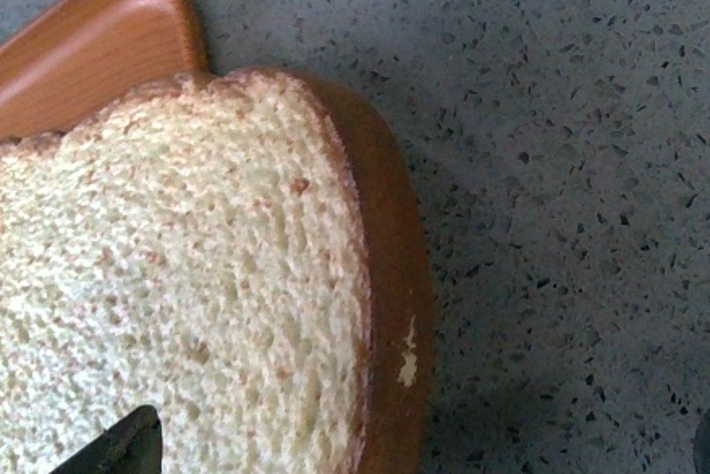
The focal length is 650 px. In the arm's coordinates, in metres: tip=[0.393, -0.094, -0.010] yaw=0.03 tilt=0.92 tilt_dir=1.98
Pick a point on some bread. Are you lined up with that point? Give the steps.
Bread: pixel (207, 251)
Going straight down, the gripper lands at: (498, 443)
Offset right in the image ≈ -0.049 m
Offset up in the image ≈ 0.037 m
Image right, in the arm's axes = (cos(yaw), sin(yaw)) = (cos(0.03), sin(0.03)) = (1.000, 0.030)
Image up, in the arm's axes = (-sin(yaw), cos(yaw)) = (-0.030, 1.000)
Move = offset right · image right + offset up · image up = -0.049 · (1.000, 0.030) + 0.037 · (-0.030, 1.000) = (-0.050, 0.036) m
Target = tip + move = (0.393, -0.094) + (-0.050, 0.036) = (0.343, -0.058) m
Length of the move = √((-0.050)² + 0.036²) = 0.062 m
Lined up (within 0.02 m)? 0.062 ≥ 0.02, so no
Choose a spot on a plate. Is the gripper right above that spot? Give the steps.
Plate: pixel (122, 31)
Going straight down, the gripper lands at: (498, 443)
Offset right in the image ≈ -0.110 m
Offset up in the image ≈ 0.128 m
Image right, in the arm's axes = (cos(yaw), sin(yaw)) = (cos(0.03), sin(0.03)) = (1.000, 0.030)
Image up, in the arm's axes = (-sin(yaw), cos(yaw)) = (-0.030, 1.000)
Move = offset right · image right + offset up · image up = -0.110 · (1.000, 0.030) + 0.128 · (-0.030, 1.000) = (-0.114, 0.125) m
Target = tip + move = (0.393, -0.094) + (-0.114, 0.125) = (0.279, 0.031) m
Length of the move = √((-0.114)² + 0.125²) = 0.169 m
Lined up (within 0.02 m)? 0.169 ≥ 0.02, so no
